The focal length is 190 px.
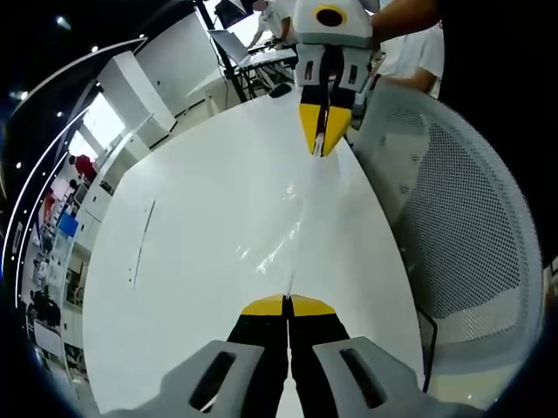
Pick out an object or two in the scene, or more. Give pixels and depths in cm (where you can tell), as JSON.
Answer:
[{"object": "thin pale strip", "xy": [319, 145]}, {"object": "long white desk", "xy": [200, 261], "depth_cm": 31.6}, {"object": "grey mesh chair", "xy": [454, 235]}]

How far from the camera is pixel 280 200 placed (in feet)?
1.11

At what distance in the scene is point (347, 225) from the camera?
27.2cm

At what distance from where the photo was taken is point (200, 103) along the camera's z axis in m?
3.75

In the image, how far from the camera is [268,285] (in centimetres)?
25.8

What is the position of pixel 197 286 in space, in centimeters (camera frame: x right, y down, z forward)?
(-15.6, 14.1, 28.8)

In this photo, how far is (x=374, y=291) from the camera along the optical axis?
0.681ft

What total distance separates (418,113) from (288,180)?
0.876 ft

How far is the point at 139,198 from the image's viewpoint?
1.829ft

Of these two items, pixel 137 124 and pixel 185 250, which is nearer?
pixel 185 250

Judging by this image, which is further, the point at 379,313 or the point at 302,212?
the point at 302,212

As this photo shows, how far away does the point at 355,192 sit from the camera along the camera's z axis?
0.983ft

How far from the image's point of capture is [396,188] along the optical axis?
260 mm

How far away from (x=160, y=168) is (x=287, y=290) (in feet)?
2.27

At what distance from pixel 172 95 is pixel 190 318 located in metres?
5.00

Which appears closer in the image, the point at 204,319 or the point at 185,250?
the point at 204,319

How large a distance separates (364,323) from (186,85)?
496.0 cm

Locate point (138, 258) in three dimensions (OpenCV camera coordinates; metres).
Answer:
(-0.404, 0.136, 0.380)
